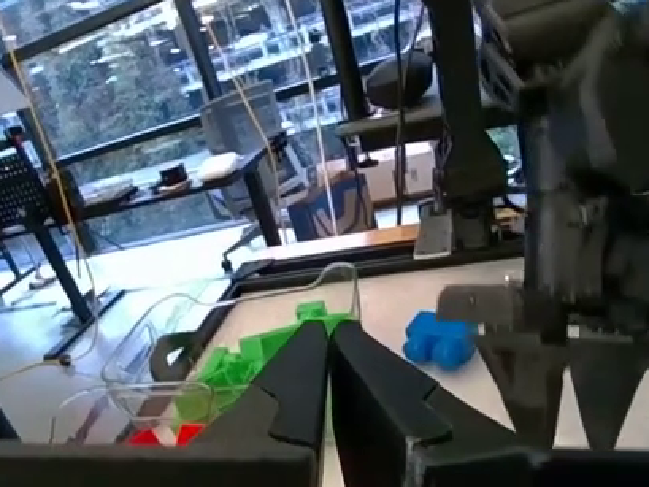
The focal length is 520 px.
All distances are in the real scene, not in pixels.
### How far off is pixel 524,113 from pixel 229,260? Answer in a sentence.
Measured in 3D, the distance from pixel 229,260 to pixel 524,113 is 2.99 m.

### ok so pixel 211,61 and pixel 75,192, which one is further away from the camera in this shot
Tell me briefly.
For pixel 211,61 versus pixel 75,192, the deeper object is pixel 211,61.

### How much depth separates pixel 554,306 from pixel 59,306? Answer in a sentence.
The depth gap between pixel 554,306 and the farther pixel 59,306 is 3.04 m.

